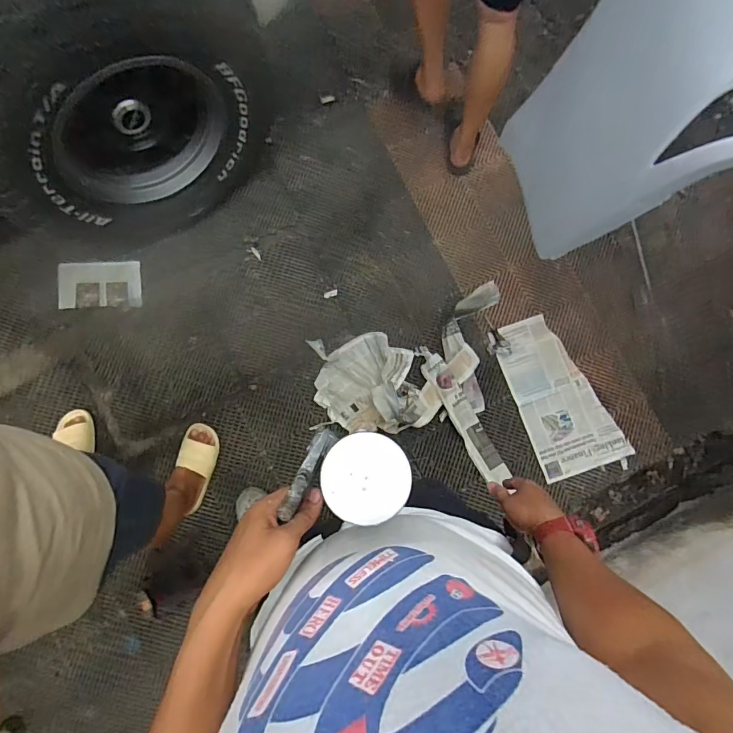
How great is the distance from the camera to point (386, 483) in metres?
0.373

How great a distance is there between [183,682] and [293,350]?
3.873 ft

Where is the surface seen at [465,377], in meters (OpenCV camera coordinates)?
(0.327, 0.037, 1.430)

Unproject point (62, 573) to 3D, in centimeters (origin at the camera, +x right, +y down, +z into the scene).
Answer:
(-38.8, 26.5, 55.4)

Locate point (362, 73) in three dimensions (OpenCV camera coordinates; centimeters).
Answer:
(-1.3, -105.8, 156.2)

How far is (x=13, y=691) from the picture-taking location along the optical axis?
121.9cm

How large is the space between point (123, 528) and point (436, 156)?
165.5 centimetres

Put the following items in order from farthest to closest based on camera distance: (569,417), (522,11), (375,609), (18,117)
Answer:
(569,417) → (522,11) → (18,117) → (375,609)

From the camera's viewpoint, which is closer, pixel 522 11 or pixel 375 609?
pixel 375 609

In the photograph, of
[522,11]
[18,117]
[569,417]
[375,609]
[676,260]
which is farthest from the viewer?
[676,260]

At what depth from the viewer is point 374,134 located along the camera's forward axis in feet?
5.298

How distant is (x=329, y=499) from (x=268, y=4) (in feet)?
3.903

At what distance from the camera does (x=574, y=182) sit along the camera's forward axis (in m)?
1.061

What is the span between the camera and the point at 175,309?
4.886ft

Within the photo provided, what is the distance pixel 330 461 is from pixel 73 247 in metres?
1.468

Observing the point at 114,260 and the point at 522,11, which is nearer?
the point at 522,11

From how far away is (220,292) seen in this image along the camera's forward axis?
4.894 feet

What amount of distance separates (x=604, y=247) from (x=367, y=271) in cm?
90.8

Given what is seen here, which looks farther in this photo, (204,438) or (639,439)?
(639,439)

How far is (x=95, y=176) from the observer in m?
1.189

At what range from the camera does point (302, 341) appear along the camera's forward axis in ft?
4.874

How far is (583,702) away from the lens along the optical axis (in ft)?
0.706

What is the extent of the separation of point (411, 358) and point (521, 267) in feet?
1.775
